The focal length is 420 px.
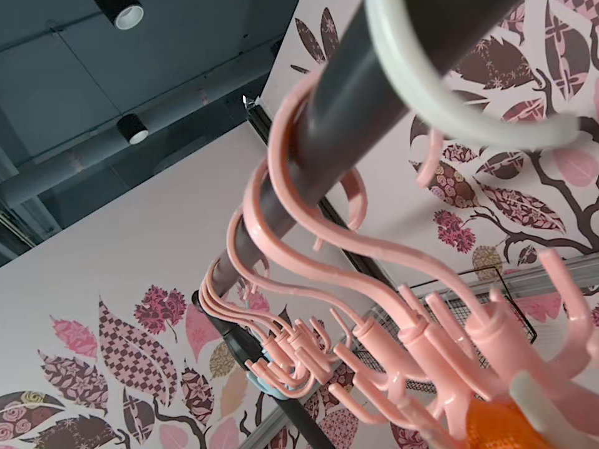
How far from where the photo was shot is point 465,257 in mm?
705

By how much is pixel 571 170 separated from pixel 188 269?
69.2cm

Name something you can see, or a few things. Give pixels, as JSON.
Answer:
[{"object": "pink hook", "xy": [598, 401]}]

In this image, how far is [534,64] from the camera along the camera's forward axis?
448mm

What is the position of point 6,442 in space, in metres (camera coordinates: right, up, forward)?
(-0.446, -0.323, 0.735)

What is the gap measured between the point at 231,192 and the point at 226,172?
40 millimetres

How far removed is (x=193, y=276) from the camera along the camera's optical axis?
0.876 m

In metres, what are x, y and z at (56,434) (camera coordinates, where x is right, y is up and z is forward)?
(-0.386, -0.324, 0.752)

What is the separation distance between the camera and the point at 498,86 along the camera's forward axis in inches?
19.54

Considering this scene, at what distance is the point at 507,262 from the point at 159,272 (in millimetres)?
635

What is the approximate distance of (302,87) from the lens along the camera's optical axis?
14.1cm

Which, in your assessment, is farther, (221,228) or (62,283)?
(221,228)

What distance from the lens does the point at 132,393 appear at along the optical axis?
0.796m

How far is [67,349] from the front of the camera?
2.585 ft

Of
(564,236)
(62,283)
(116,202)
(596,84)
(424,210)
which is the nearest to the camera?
(596,84)

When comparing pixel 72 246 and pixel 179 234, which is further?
pixel 179 234

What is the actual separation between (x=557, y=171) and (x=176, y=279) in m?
0.689

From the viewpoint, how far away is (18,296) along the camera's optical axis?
78.9 cm
